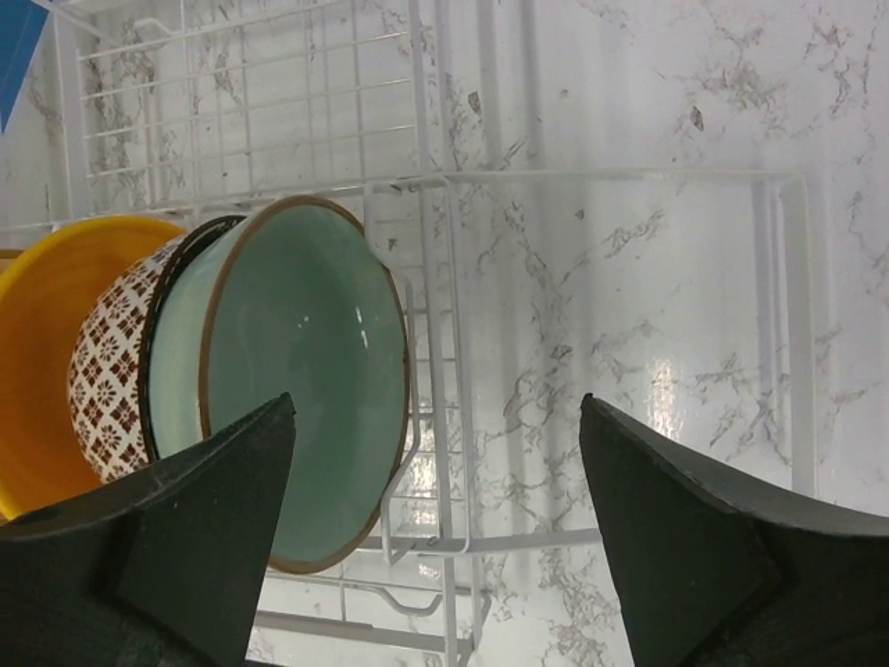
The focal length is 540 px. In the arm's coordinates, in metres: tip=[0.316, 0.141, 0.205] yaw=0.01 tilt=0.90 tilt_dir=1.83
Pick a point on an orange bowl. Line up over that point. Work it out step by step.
Orange bowl: pixel (50, 288)
Where the gripper would land: (530, 366)
Gap right in the picture ≈ -0.127 m
Gap up in the picture ≈ 0.036 m
Picture right, in the arm's axes = (cos(yaw), sin(yaw)) = (cos(0.01), sin(0.01)) = (1.000, 0.010)
Picture up, in the arm's axes = (-sin(yaw), cos(yaw)) = (-0.010, 1.000)
Move = gap right × picture right + gap up × picture up = -0.127 × (1.000, 0.010) + 0.036 × (-0.010, 1.000) = (-0.127, 0.035) m
Goal = tip + move = (0.316, 0.141) + (-0.127, 0.035) = (0.189, 0.176) m
Length of the move = √((-0.127)² + 0.035²) = 0.132 m
Already lined up (within 0.02 m)? 0.132 ≥ 0.02, so no
